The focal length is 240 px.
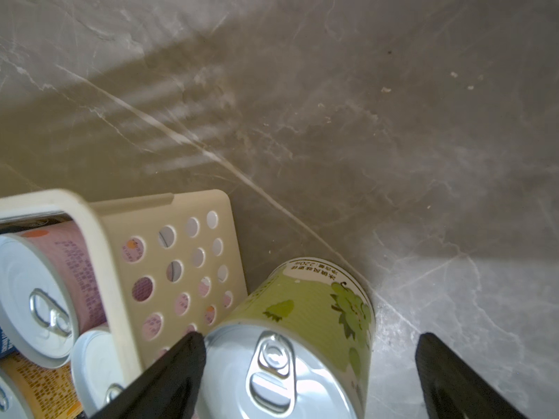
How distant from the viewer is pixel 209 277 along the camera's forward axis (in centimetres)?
12.4

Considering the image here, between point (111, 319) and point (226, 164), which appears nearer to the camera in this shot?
point (111, 319)

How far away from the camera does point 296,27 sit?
12.1 cm

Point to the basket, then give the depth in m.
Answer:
[167,254], 0.100 m

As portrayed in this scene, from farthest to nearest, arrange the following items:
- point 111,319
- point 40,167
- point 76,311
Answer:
point 40,167 → point 76,311 → point 111,319

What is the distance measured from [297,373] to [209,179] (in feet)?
0.39

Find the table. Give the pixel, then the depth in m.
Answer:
(435,181), 0.106 m

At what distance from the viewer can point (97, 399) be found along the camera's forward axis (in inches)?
5.77

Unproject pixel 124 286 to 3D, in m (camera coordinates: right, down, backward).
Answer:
(-0.049, 0.023, -0.081)

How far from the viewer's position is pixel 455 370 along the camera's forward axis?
0.215 feet

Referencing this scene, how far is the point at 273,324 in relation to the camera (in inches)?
3.42

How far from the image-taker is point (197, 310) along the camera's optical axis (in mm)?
113

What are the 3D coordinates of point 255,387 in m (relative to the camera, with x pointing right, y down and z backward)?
(-0.009, 0.065, -0.094)

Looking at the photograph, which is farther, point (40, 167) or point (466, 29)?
point (40, 167)

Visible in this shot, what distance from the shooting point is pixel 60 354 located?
152mm

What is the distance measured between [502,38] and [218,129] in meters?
0.14

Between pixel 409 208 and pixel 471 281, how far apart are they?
0.05 m

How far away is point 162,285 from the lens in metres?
0.10

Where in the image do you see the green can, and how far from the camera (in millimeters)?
(311, 298), 103 millimeters

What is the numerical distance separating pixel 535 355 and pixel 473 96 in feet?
0.40
